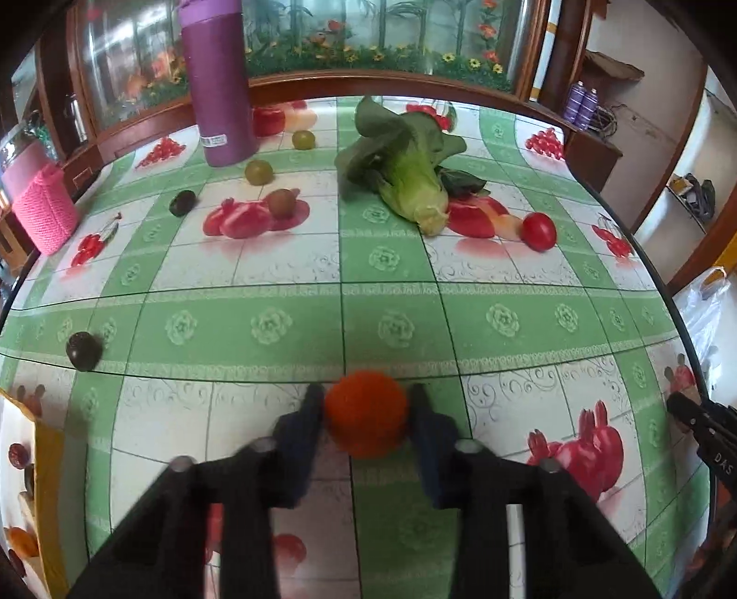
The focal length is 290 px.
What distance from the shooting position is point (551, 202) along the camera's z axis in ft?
0.857

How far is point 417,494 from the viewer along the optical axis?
10.0 centimetres

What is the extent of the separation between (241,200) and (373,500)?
0.235 metres

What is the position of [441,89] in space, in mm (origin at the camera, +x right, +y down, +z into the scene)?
(263, -764, 799)

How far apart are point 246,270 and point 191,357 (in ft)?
0.212

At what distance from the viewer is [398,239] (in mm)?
193

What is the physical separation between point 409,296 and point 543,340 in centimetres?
9.0

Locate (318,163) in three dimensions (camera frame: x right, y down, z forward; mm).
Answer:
(-49, -135, 257)

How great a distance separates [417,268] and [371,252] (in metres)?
0.031

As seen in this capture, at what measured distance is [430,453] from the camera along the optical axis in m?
0.074

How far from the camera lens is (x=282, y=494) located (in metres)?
0.060

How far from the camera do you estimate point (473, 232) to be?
0.680ft

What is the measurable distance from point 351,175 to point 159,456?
22.0cm

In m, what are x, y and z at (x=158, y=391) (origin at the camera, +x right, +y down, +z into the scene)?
(-0.113, 0.047, 0.117)

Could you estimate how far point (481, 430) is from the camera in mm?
120

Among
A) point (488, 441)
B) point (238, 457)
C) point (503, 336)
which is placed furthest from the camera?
point (503, 336)

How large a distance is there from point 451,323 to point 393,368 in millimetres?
44

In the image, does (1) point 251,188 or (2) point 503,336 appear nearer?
(2) point 503,336

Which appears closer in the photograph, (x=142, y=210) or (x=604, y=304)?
(x=604, y=304)

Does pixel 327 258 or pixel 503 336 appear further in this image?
pixel 327 258

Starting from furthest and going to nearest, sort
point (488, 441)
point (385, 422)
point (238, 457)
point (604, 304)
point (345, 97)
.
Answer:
1. point (345, 97)
2. point (604, 304)
3. point (488, 441)
4. point (385, 422)
5. point (238, 457)

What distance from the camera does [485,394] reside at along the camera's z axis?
13.1 cm

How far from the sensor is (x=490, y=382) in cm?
13.5
